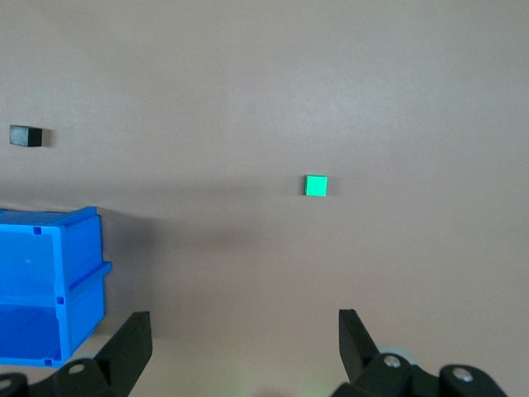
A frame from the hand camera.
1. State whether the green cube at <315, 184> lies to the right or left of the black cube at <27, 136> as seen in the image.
right
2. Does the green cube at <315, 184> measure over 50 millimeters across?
no
